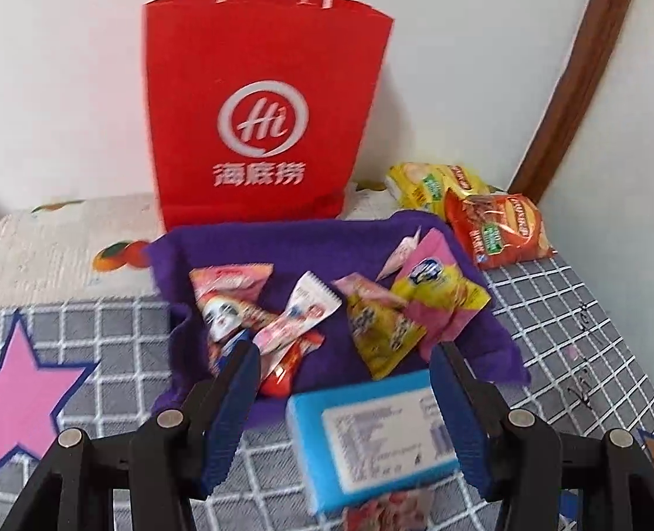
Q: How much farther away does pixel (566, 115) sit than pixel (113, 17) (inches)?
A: 11.0
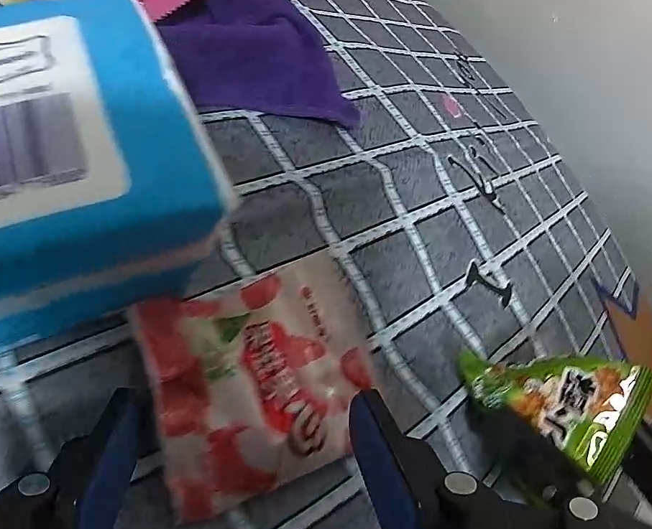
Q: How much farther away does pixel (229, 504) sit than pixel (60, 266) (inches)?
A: 1.3
